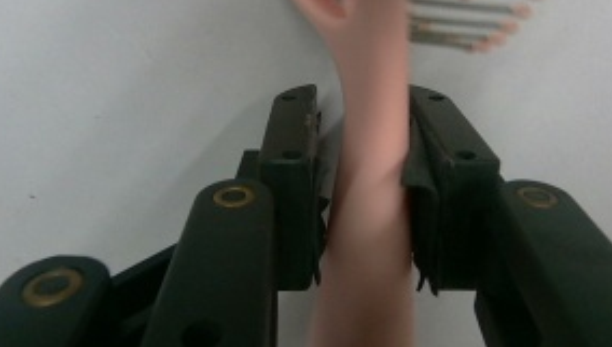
- Say the depth of the pink hairbrush at <365, 154>.
- Roughly 9.0 centimetres.
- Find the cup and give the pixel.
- No cup in view, so I can't say.
- is the surface at <386, 29> more distant from the lens than the surface at <490, 61>
- no
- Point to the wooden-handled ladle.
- This photo doesn't show any wooden-handled ladle.
